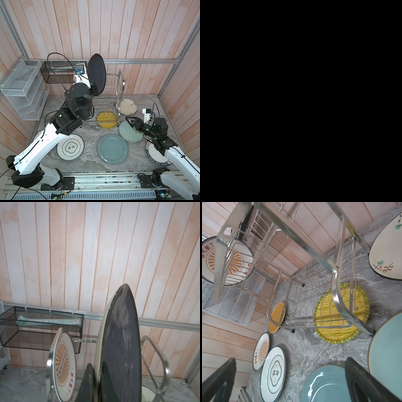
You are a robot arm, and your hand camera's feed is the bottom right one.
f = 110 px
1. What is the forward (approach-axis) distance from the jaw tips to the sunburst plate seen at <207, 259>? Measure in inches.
Around 13 in
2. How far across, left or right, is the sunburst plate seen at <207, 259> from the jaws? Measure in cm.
26 cm left
